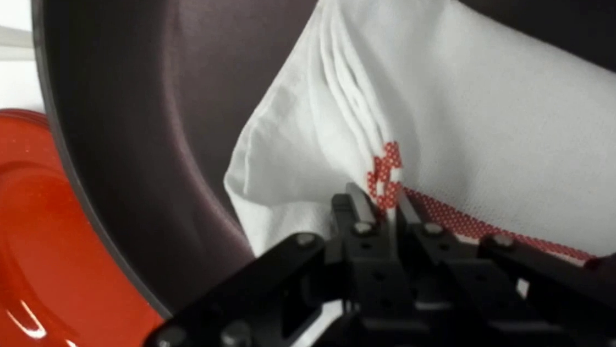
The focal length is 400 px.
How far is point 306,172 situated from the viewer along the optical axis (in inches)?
6.84

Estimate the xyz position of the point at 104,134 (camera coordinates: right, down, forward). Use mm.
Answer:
(-118, -23, 232)

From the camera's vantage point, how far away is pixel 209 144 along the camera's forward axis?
0.244 m

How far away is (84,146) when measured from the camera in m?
0.226

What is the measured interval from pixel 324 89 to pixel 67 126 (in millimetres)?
150

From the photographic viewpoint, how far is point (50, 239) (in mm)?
321

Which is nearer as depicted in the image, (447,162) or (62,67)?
(447,162)

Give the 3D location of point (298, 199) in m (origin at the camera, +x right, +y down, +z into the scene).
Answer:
(-0.004, 0.011, 0.173)

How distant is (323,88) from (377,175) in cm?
4.2

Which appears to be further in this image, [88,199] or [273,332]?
[88,199]

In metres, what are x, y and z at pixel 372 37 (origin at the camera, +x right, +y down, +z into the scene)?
(0.025, -0.053, 0.156)

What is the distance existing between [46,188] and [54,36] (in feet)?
0.465

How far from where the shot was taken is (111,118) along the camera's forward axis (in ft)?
0.766

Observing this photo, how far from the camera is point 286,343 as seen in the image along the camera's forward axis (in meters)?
0.111

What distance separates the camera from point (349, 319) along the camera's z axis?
0.094 meters

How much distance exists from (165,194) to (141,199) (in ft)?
0.048

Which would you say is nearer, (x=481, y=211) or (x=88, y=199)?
(x=481, y=211)

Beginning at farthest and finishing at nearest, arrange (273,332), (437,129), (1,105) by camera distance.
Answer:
(1,105), (437,129), (273,332)

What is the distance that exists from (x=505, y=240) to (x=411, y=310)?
53 mm

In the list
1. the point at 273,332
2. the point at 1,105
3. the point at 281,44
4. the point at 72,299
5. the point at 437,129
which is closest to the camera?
the point at 273,332

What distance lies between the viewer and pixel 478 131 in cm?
16.0

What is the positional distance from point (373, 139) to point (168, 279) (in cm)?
15.4

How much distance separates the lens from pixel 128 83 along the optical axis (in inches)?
9.20
